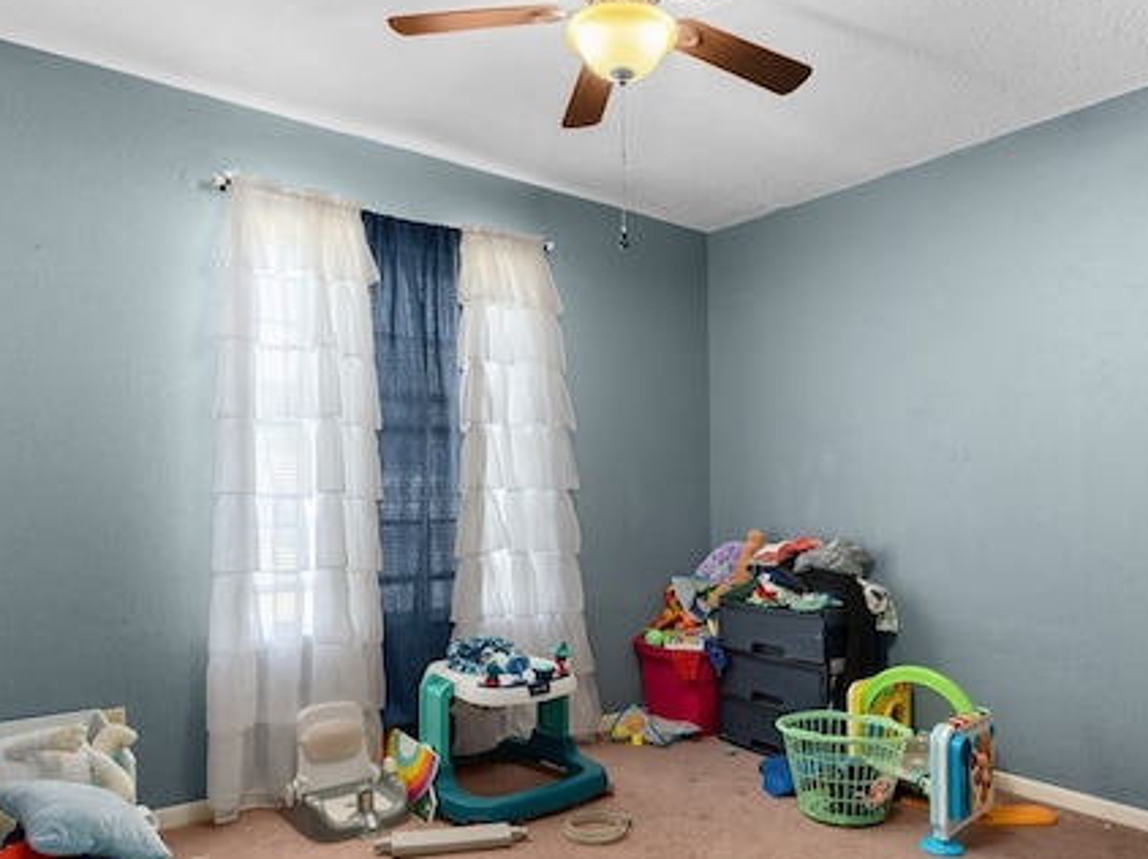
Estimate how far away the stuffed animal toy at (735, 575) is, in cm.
418.4
